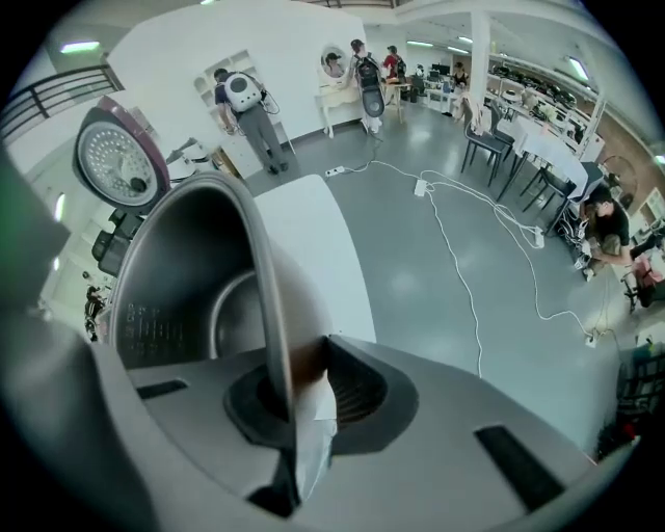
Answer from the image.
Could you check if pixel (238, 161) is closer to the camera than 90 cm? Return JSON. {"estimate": false}
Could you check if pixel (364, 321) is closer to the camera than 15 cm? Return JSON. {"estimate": false}
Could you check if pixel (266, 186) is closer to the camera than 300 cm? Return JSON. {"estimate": true}
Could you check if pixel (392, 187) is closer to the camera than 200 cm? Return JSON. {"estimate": true}
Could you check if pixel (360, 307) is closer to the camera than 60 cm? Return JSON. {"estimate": true}
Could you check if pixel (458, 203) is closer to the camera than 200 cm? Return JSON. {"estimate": true}
